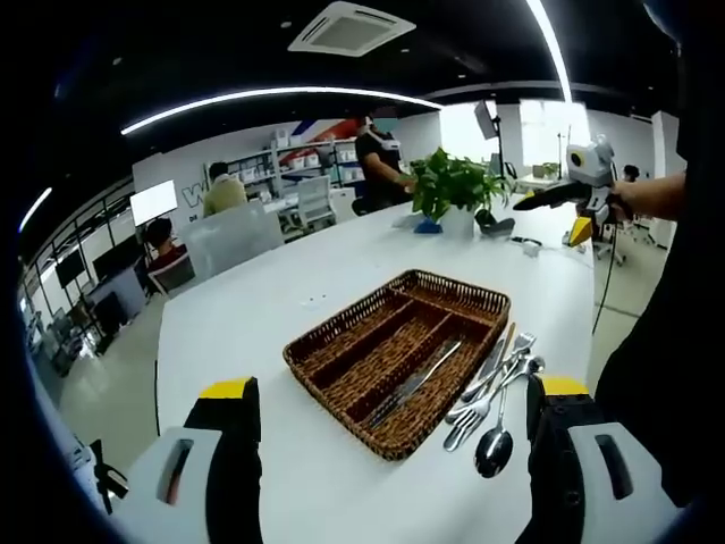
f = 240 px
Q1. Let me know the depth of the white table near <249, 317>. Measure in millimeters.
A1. 579 mm

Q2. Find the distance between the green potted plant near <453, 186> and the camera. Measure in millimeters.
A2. 717 mm

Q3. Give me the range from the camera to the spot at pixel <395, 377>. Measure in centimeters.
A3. 31.8 cm

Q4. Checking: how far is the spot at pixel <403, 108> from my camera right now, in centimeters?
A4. 519.7 cm

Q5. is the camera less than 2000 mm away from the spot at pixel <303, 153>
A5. no

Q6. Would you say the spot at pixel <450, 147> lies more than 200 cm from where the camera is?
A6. yes

